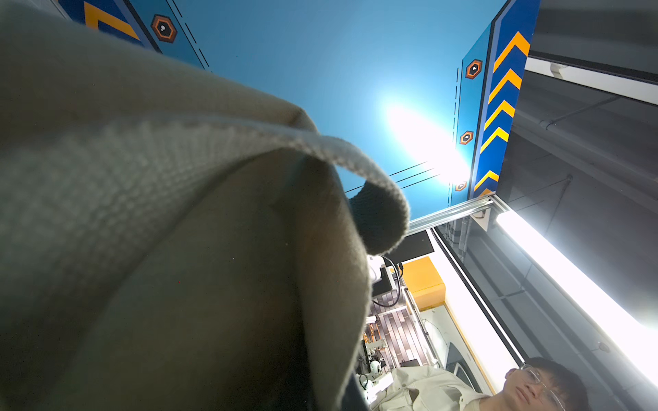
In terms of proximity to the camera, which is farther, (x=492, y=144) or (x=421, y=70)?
(x=492, y=144)

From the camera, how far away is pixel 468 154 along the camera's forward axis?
75.7 cm

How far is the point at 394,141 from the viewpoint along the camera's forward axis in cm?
69.7

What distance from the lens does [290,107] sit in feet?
0.255

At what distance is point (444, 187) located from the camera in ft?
2.740

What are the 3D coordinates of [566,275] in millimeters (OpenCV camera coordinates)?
(667, 189, 625)

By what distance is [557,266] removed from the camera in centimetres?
65.5

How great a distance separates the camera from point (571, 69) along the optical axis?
1414mm

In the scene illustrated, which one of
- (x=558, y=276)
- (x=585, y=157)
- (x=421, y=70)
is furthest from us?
(x=585, y=157)

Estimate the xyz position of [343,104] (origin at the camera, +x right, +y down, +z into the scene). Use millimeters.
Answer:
(56, -243, 613)

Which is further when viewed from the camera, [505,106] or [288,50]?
[505,106]

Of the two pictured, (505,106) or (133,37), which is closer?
(133,37)

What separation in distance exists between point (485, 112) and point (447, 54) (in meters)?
0.221

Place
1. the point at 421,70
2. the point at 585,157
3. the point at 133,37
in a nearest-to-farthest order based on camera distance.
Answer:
the point at 133,37 → the point at 421,70 → the point at 585,157

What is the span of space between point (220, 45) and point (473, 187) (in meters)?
0.900

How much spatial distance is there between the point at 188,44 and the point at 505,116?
2.837 ft

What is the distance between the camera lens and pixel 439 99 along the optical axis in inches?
24.94

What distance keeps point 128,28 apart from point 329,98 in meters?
0.447

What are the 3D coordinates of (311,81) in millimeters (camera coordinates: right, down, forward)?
(-29, -280, 570)

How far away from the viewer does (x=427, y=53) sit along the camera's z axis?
561mm

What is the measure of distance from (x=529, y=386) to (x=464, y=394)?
200 millimetres

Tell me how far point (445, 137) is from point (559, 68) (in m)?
1.503

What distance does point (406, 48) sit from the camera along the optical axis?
0.549 m
